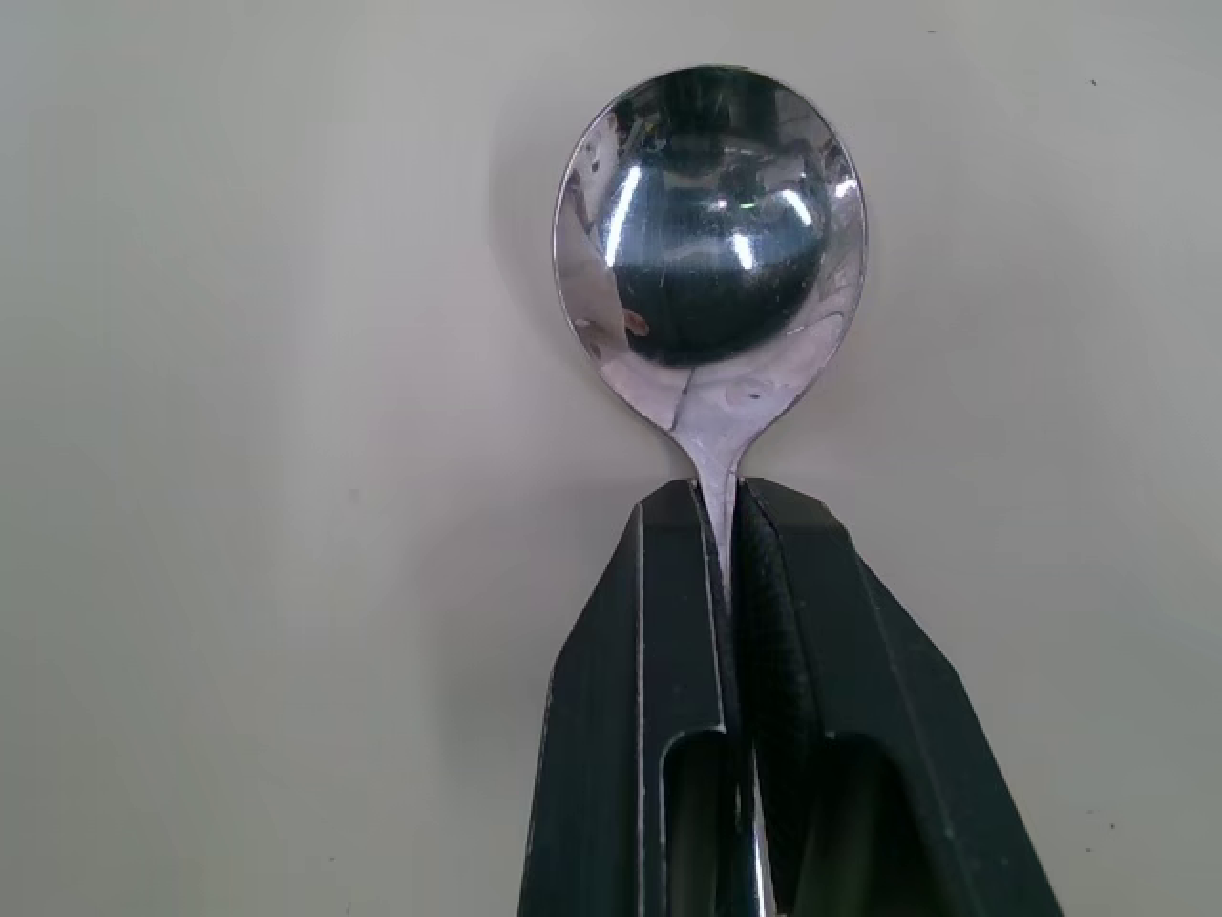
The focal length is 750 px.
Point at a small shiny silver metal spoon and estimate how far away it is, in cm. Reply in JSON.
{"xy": [711, 224], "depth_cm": 10.0}
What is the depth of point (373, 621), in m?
0.103
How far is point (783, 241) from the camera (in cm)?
10.0
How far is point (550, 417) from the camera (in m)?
0.111
